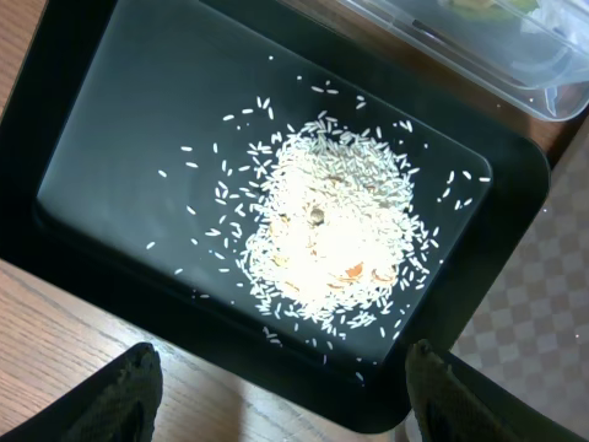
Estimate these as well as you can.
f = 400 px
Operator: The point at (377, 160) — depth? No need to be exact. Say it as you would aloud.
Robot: twenty-four centimetres
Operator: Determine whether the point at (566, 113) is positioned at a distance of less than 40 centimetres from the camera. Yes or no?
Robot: yes
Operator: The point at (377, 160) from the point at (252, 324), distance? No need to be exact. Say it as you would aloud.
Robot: thirteen centimetres
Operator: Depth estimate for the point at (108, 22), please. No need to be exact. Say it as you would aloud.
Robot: twenty-three centimetres
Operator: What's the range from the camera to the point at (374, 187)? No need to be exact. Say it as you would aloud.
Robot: twenty-four centimetres
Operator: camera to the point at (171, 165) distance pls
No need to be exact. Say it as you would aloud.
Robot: twenty-four centimetres
